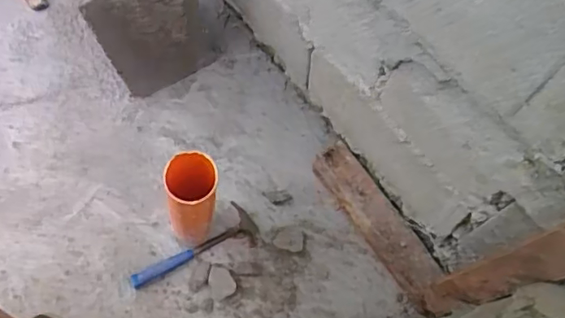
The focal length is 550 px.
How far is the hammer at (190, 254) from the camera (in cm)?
109.0
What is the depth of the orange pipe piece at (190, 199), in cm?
97.1
